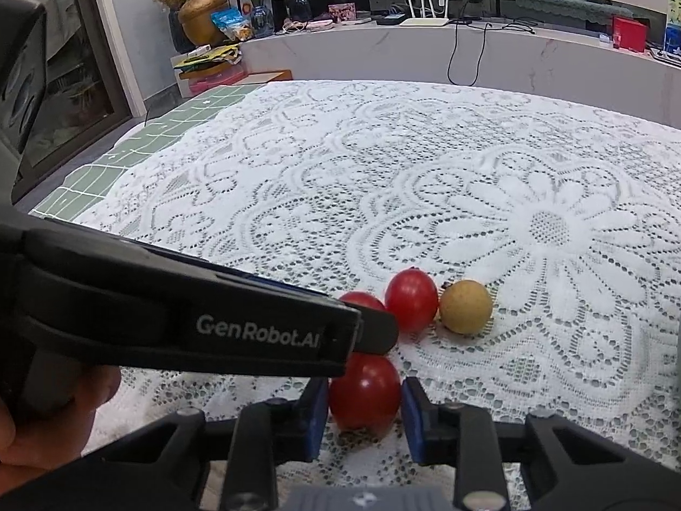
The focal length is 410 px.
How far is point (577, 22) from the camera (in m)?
1.303
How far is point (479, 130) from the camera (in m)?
0.365
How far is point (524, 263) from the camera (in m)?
0.227
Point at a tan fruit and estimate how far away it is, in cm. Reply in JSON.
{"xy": [467, 303], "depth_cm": 18.4}
